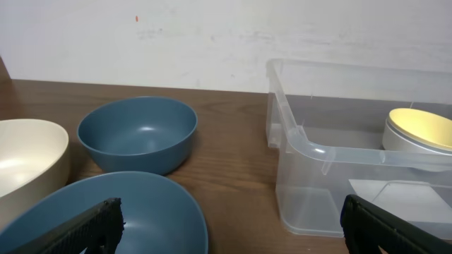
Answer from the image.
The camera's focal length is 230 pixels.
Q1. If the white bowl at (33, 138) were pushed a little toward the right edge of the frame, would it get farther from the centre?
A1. No.

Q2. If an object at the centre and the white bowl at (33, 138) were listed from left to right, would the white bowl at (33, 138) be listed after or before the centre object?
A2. Before.

